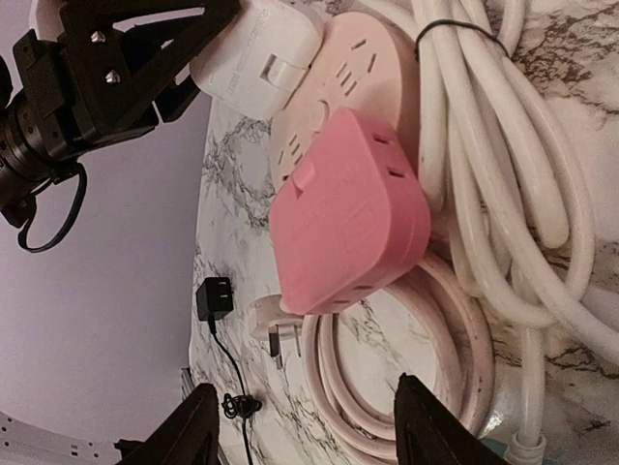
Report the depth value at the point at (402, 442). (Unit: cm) 8.4 cm.
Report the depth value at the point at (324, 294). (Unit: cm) 9.9 cm.
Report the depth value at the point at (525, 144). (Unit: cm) 6.6 cm.
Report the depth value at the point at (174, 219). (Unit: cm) 52.0 cm.
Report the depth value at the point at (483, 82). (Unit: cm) 7.1 cm.
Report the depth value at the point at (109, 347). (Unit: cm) 50.3 cm.
